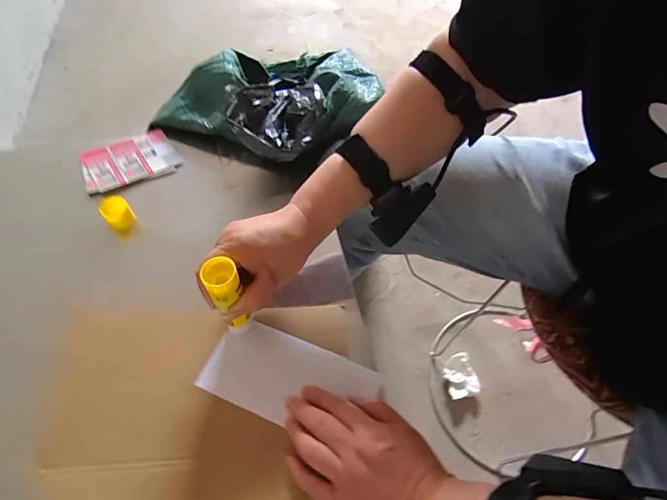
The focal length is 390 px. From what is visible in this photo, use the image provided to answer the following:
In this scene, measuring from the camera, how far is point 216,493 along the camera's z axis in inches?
12.63

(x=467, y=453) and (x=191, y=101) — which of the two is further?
(x=467, y=453)

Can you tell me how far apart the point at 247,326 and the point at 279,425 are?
4.00 inches

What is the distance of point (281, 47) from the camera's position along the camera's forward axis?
174.1cm

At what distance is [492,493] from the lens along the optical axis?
0.26 m

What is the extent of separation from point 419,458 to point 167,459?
0.22 meters

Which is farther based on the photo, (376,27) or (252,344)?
(376,27)

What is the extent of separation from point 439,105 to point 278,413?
318mm

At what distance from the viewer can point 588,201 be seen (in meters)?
0.40

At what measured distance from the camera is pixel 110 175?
0.52 metres

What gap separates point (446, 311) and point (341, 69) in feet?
2.00

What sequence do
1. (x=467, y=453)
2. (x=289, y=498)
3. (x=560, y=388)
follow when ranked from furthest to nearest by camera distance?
1. (x=560, y=388)
2. (x=467, y=453)
3. (x=289, y=498)

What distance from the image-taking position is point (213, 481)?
326mm

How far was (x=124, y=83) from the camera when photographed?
5.332 ft

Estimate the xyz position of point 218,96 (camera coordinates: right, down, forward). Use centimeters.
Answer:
(-16.5, -22.0, 55.5)

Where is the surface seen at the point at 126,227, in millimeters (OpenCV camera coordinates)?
(-256, -27, 477)

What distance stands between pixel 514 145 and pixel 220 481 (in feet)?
1.52

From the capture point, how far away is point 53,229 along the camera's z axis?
649mm

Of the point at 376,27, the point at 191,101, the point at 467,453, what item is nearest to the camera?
the point at 191,101

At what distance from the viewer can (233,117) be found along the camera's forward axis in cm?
48.5

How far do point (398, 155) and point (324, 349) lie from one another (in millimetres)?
206

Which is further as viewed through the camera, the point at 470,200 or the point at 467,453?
the point at 467,453

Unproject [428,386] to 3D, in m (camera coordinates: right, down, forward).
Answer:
(0.212, 0.306, 0.864)
